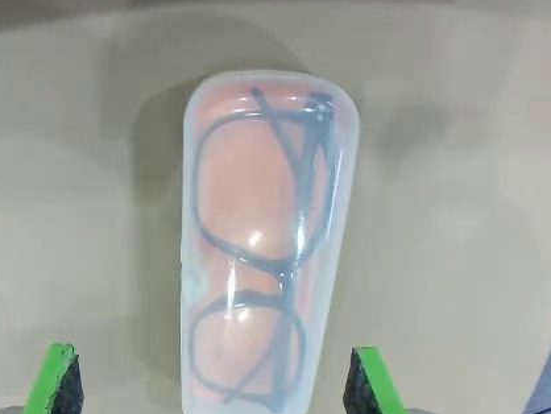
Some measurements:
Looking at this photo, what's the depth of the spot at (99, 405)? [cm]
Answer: It's about 21.6cm away.
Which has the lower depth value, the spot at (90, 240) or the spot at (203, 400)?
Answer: That would be the spot at (90, 240).
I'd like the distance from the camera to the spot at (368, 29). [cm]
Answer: Close to 17.2cm.
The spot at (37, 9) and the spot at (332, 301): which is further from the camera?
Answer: It's the spot at (332, 301).
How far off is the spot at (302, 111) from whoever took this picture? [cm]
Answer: About 18.0cm.
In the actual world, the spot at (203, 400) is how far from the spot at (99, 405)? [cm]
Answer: 5.4cm
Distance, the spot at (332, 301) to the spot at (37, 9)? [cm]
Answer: They're about 17.5cm apart.
